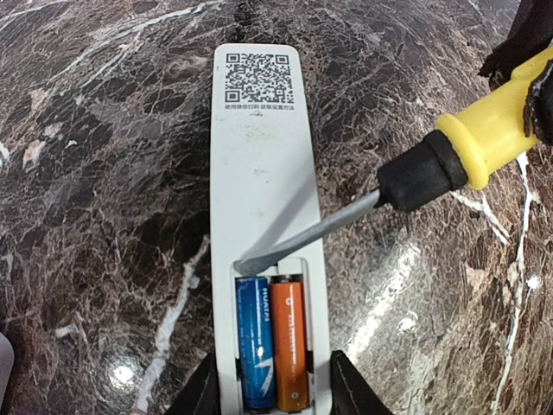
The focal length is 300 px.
**Question:** How far do the arm's fingertips sit from the screwdriver seen at (471, 143)? Report lengths in millimetres.
**Answer:** The straight-line distance between the gripper tips and the screwdriver seen at (471, 143) is 89 mm.

